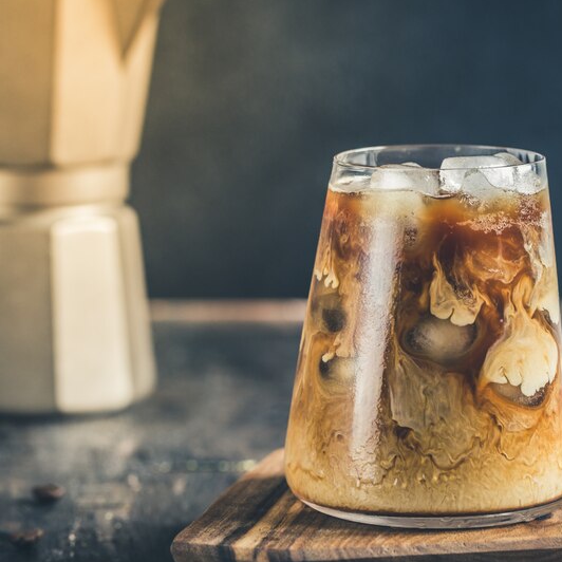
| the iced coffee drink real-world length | 11.3 centimeters. |
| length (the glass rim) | 6.6 centimeters. |
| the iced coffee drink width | 7.7 centimeters. |
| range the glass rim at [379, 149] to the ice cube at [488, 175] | 5.7 centimeters. |
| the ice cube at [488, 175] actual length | 3.0 centimeters. |
